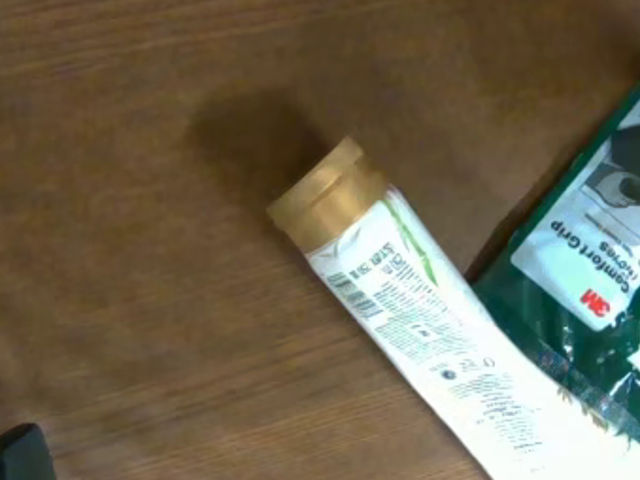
Prompt: Would turning the camera left reduce the error in centring the small crinkly green packet located at 627,291?
Response: no

Prompt: Keeping the small crinkly green packet located at 627,291 visible while masking the barcode, from which side of the image should a card slide in: right or left?
Response: left

